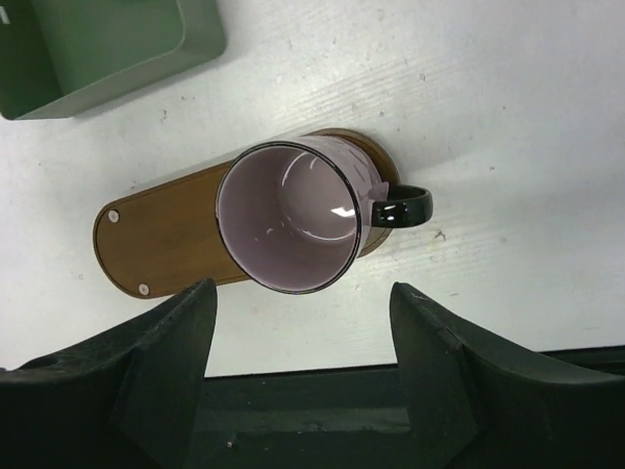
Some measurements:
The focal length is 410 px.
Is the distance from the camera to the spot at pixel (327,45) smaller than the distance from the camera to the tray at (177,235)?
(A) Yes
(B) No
A
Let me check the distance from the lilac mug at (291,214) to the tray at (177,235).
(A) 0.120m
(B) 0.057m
A
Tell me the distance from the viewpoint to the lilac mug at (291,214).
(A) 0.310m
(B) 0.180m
A
